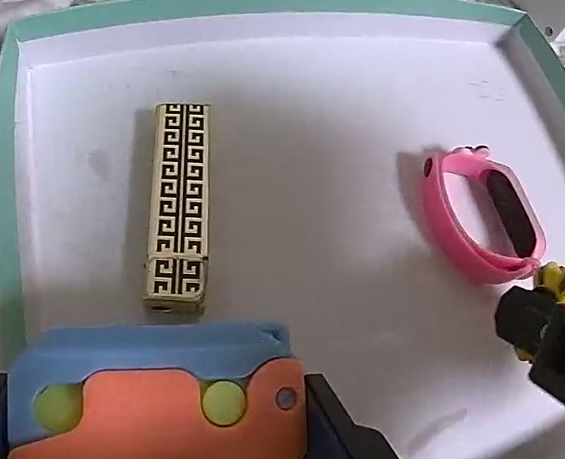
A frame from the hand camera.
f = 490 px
**How much distance lies between the spot at pixel <93, 38> and the blue-and-orange toy at <155, 409>, point to point?
[a] 83 millimeters [b] 167 millimeters**
b

**Please report the distance between the lens and the blue-and-orange toy at <155, 409>.
[a] 234 millimeters [b] 96 millimeters [c] 150 millimeters**
b

**At what distance from the camera does the spot at pixel <499, 56> appear?
[a] 1091 millimeters [b] 687 millimeters [c] 433 millimeters [d] 272 millimeters**
d

**Identify the one closer to the camera: the spot at pixel <285, 25> or the spot at pixel <93, 38>.
[a] the spot at pixel <285, 25> [b] the spot at pixel <93, 38>**
b

